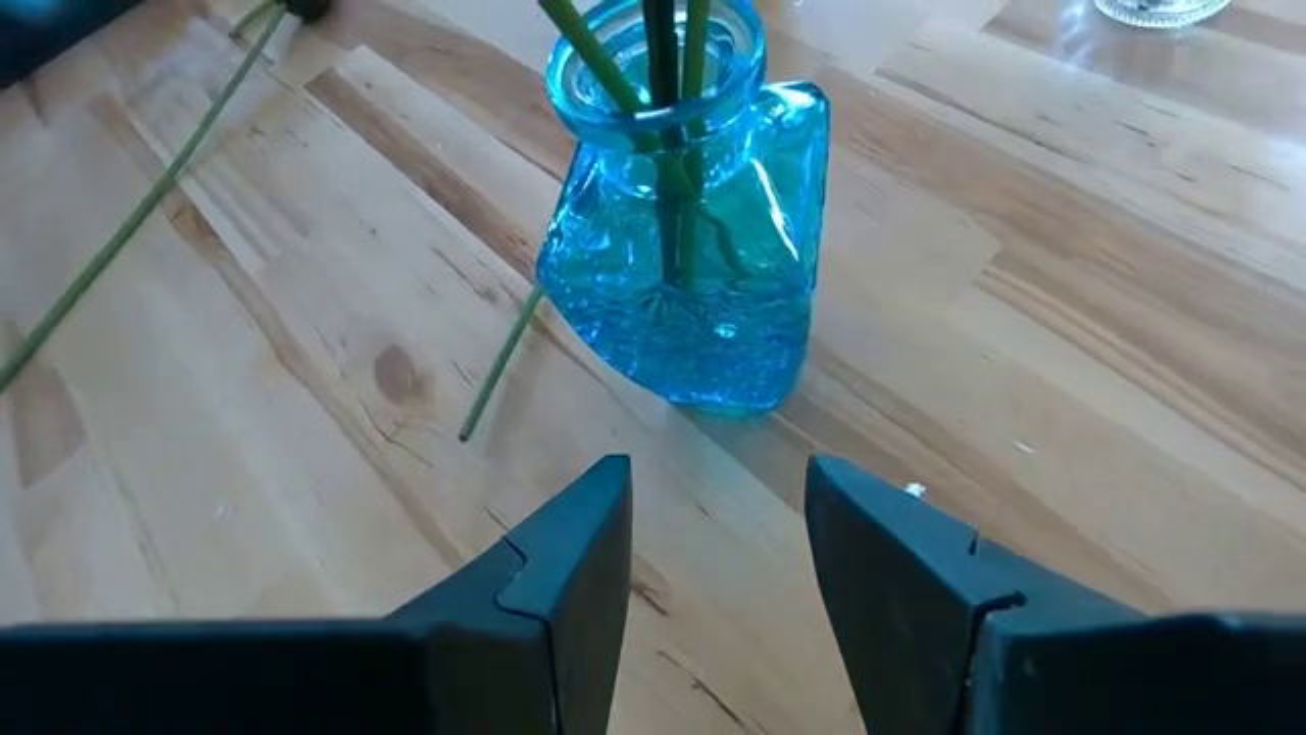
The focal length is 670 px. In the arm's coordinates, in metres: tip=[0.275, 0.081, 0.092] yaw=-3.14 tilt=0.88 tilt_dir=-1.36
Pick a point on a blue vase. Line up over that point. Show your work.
Blue vase: pixel (684, 227)
Where the gripper would land: (784, 595)
Error right in the image: about -0.010 m
Error up in the image: about 0.066 m
Image right, in the arm's axes = (cos(yaw), sin(yaw)) = (cos(-3.14), sin(-3.14)) = (-1.000, -0.002)
Image up, in the arm's axes = (-sin(yaw), cos(yaw)) = (0.002, -1.000)
Move = error right * image right + error up * image up = -0.010 * (-1.000, -0.002) + 0.066 * (0.002, -1.000) = (0.010, -0.066) m
Target = tip + move = (0.275, 0.081) + (0.010, -0.066) = (0.285, 0.015) m
Length of the move = sqrt(0.010^2 + (-0.066)^2) = 0.067 m
Already lined up (within 0.02 m)? 0.067 >= 0.02, so no
